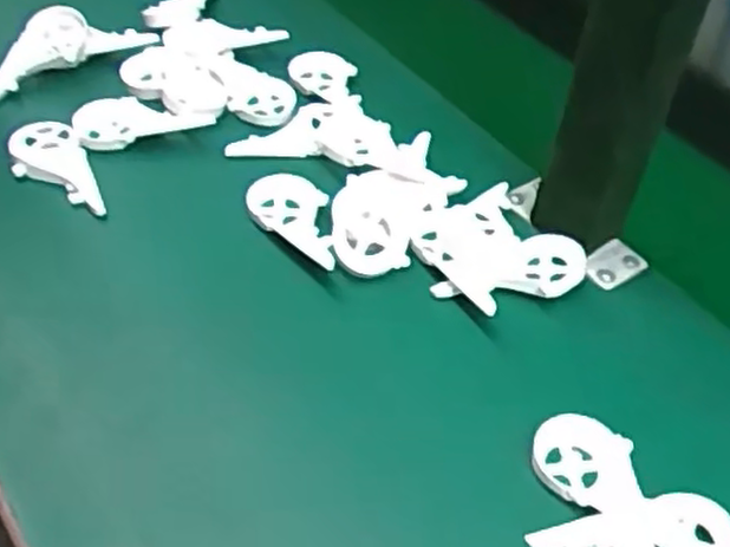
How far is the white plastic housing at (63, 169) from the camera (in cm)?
56.2
